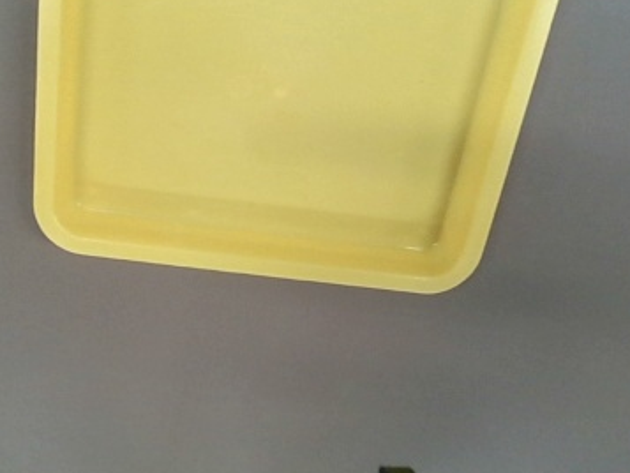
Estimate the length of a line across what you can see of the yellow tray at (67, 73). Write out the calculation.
Real span ≈ 33.3 cm
Opposite edges: (38, 46), (523, 119)
Span in pixels = √((523 - 38)² + (119 - 46)²) = 490 px
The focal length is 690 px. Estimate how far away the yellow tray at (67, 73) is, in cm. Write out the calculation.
Depth = focal length · real span / span in pixels = 690 · 33.3 / 490 = 46.9 cm
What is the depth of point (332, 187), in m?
0.517
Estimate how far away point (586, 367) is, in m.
0.583
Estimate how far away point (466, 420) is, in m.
0.603
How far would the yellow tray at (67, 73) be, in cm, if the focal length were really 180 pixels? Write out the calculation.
Depth = focal length · real span / span in pixels = 180 · 33.3 / 490 = 12.2 cm
